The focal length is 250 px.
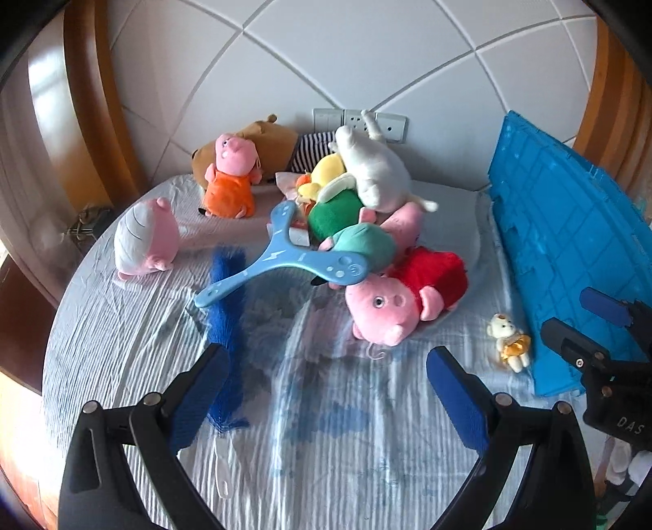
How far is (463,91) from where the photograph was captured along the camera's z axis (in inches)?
18.00

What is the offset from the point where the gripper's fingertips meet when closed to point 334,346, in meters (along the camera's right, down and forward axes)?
(0.014, 0.070, 0.228)

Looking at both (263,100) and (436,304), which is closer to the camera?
(436,304)

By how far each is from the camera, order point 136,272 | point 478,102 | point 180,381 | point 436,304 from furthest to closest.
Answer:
point 478,102
point 136,272
point 436,304
point 180,381

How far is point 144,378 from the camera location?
1.002 ft

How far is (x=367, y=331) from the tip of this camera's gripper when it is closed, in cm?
21.3

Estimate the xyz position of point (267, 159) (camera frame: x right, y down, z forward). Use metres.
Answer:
(-0.128, -0.260, 0.510)

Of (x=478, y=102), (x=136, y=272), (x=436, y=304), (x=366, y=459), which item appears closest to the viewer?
(x=366, y=459)

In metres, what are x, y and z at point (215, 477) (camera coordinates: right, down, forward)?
(-0.147, 0.272, 0.229)

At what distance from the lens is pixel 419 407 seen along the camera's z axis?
0.299 metres

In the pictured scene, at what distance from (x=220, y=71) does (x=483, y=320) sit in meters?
0.847

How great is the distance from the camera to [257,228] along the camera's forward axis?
1.681 feet

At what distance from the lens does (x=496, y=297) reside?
408mm

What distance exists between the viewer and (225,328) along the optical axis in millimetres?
347

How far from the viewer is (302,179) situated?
44.9 centimetres

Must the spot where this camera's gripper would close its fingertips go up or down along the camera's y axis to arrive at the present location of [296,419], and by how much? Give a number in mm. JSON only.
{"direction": "down", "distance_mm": 157}

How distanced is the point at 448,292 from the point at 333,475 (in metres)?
0.303

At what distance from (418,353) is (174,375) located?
1.254ft

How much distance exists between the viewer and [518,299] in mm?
402

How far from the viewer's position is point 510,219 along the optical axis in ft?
1.315

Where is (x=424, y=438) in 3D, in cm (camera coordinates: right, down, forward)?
(13.7, 22.4, 27.0)

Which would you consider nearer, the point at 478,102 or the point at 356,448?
the point at 356,448

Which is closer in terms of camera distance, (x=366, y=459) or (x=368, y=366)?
(x=366, y=459)

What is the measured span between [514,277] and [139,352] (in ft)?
2.457

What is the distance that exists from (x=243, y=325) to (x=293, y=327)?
0.262ft

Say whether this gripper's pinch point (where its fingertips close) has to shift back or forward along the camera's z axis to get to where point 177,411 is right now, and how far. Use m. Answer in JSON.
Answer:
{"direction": "back", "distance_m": 0.067}

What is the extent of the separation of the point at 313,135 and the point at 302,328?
1.502ft
